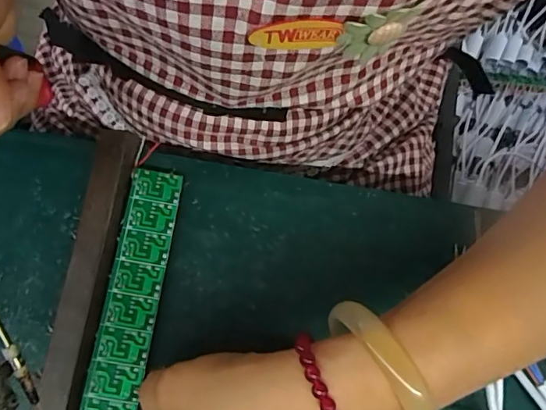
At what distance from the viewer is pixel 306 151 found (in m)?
0.367

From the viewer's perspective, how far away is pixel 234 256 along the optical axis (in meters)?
0.299

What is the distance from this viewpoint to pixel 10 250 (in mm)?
277

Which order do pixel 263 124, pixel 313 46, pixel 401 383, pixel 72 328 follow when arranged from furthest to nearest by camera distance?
pixel 263 124 > pixel 72 328 > pixel 313 46 > pixel 401 383

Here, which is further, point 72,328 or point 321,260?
point 321,260

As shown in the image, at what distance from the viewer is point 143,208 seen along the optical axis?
28.4 centimetres

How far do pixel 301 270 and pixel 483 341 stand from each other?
5.03 inches

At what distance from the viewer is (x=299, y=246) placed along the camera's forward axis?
30.6 centimetres

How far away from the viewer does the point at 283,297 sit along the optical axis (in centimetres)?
29.5

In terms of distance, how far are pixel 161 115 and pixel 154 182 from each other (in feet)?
0.234

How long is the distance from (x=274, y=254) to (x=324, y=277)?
0.111ft

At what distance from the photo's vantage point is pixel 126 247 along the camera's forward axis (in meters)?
0.279

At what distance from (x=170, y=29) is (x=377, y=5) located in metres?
0.091

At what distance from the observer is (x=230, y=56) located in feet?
0.730

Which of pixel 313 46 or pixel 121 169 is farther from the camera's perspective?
pixel 121 169

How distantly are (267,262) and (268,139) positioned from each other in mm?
102

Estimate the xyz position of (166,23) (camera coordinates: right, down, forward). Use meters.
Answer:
(-0.049, -0.081, 0.210)

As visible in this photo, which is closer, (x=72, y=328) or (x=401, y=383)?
(x=401, y=383)

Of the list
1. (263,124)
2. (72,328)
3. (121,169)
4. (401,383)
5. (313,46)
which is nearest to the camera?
(401,383)

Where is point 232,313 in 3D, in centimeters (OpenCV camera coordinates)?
(-2.6, 6.6, 28.9)

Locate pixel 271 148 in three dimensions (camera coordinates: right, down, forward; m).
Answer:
(-0.003, -0.043, 0.357)

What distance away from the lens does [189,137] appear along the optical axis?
0.346 meters

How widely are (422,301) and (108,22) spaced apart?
0.203 m
